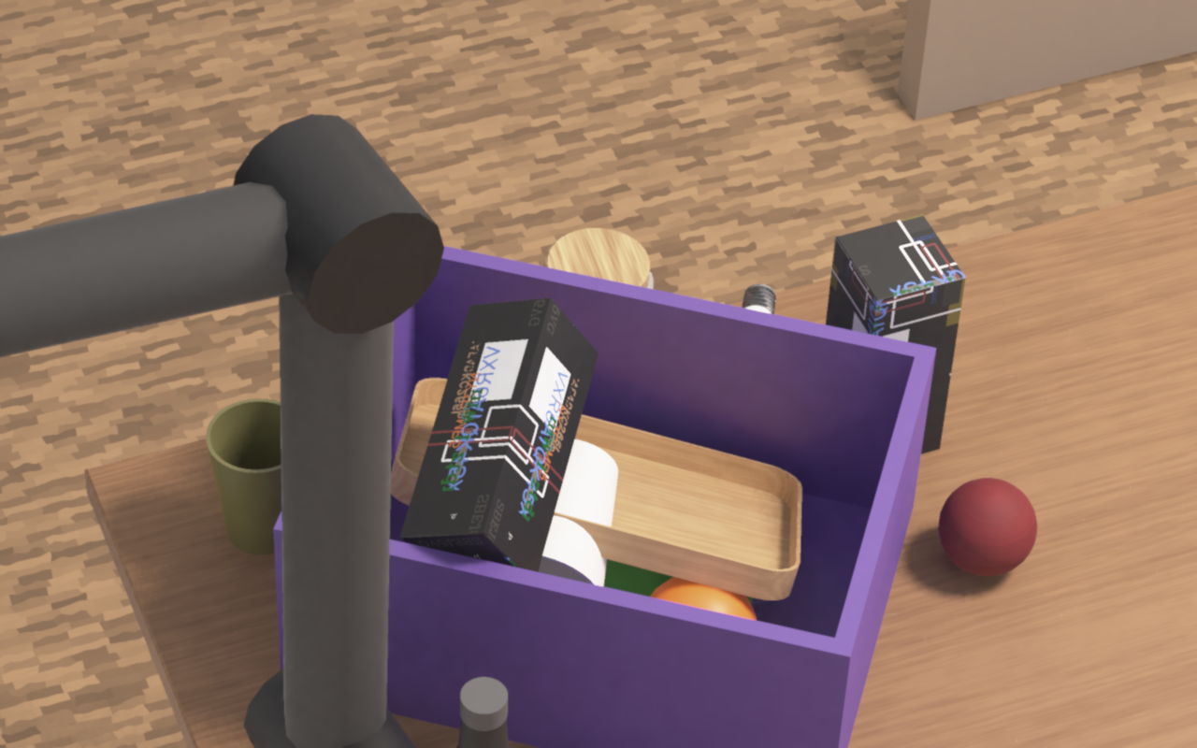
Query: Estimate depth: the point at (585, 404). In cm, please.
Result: 266 centimeters.
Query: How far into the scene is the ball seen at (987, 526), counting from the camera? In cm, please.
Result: 257 centimeters.
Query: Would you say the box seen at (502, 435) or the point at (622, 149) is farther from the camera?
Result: The point at (622, 149).
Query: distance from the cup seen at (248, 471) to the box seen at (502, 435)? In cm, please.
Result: 23 centimeters.
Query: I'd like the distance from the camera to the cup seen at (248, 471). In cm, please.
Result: 253 centimeters.
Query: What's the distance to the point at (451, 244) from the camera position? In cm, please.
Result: 377 centimeters.
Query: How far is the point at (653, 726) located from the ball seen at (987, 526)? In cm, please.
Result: 30 centimeters.
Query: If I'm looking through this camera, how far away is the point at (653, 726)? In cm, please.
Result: 244 centimeters.
